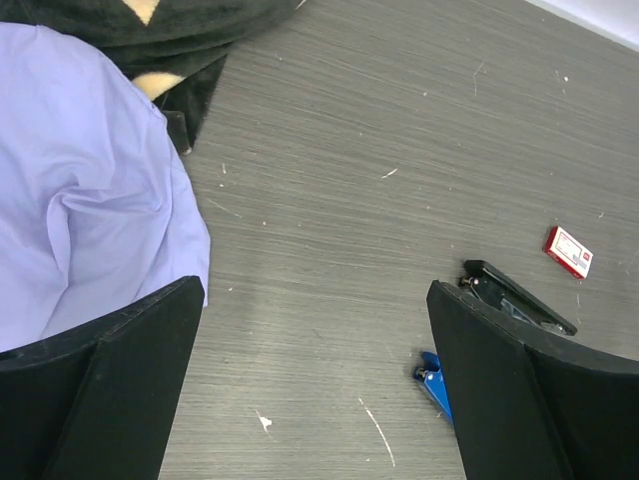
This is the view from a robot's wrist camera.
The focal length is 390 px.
In camera coordinates, the spot at pixel (595, 50) has a depth of 616 millimeters.
The distance between the camera and the spot at pixel (268, 29) comes out to 432 millimeters.
From the lens, the spot at pixel (442, 132) is about 487 millimeters away.
